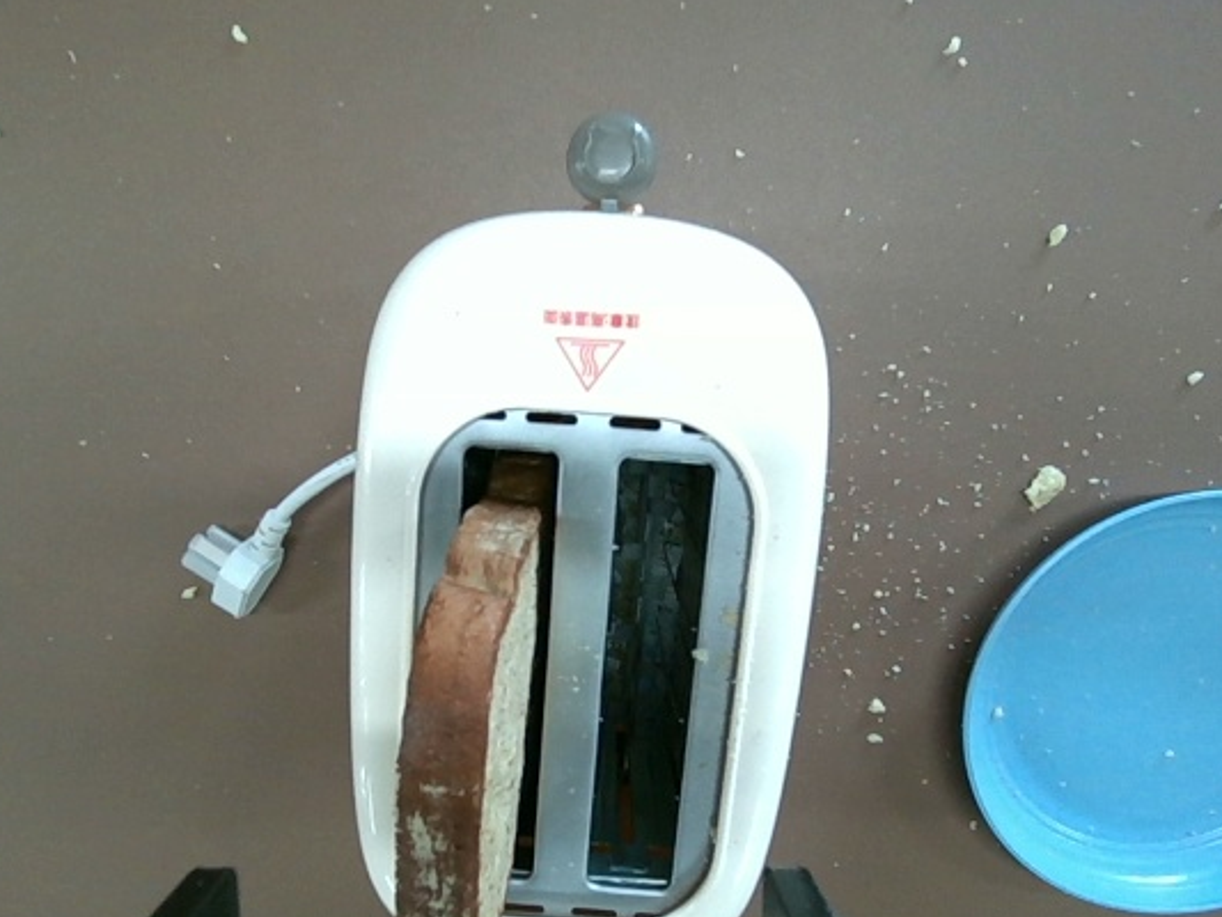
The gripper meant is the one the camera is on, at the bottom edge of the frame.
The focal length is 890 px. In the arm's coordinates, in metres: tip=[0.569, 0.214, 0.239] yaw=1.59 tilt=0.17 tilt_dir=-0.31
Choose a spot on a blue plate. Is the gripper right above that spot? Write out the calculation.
Blue plate: pixel (1126, 700)
Where the gripper would land: (536, 718)
Gap right in the image ≈ 0.257 m
Gap up in the image ≈ -0.073 m, after correcting for the viewing angle (in raw pixels, the point is above the landing spot)
Image right, in the arm's axes = (cos(yaw), sin(yaw)) = (cos(1.59), sin(1.59)) = (-0.019, 1.000)
Image up, in the arm's axes = (-sin(yaw), cos(yaw)) = (-1.000, -0.019)
Move = gap right * image right + gap up * image up = 0.257 * (-0.019, 1.000) + (-0.073) * (-1.000, -0.019) = (0.068, 0.258) m
Goal = tip + move = (0.569, 0.214) + (0.068, 0.258) = (0.637, 0.472) m
Distance to move = sqrt(0.068^2 + 0.258^2) = 0.267 m
Lined up (within 0.02 m)? 0.267 >= 0.02, so no
